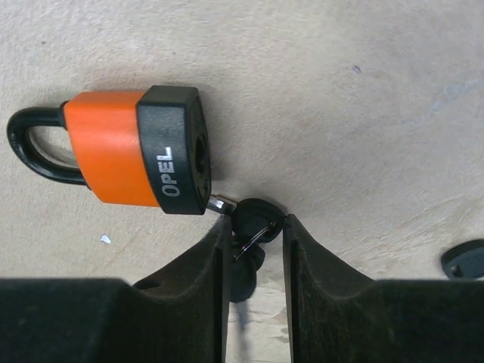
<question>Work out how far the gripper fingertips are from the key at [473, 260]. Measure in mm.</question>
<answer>110</answer>
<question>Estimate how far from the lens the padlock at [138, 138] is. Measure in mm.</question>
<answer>102</answer>
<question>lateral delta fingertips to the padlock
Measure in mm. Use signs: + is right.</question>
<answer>-37</answer>
